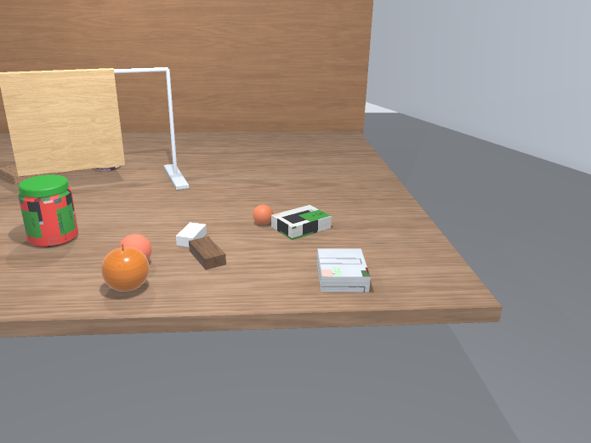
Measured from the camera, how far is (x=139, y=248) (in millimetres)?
817

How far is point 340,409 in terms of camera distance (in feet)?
5.122

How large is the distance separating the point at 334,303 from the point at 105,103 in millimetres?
689

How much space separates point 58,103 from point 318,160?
655mm

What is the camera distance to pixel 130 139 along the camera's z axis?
1540mm

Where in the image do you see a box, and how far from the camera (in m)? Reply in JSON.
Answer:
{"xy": [343, 270], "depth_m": 0.788}

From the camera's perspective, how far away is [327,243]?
93.5 centimetres

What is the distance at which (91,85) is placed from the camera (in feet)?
3.522

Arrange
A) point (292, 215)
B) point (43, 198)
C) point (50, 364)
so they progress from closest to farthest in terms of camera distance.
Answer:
1. point (43, 198)
2. point (292, 215)
3. point (50, 364)

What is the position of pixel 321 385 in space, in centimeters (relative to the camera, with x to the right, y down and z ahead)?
(8.2, 52.7, 165.2)

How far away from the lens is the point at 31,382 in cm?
162.8

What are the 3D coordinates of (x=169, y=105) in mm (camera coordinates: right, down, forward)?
(-286, -263, 1158)

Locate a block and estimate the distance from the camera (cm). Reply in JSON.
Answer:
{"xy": [207, 252], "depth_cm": 84.9}

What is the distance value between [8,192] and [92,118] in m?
0.258

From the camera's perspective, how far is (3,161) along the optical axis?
1324mm

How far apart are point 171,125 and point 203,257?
0.462m

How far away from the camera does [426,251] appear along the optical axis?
0.917 meters

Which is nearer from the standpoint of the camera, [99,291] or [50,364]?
[99,291]

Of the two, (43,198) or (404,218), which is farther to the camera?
(404,218)
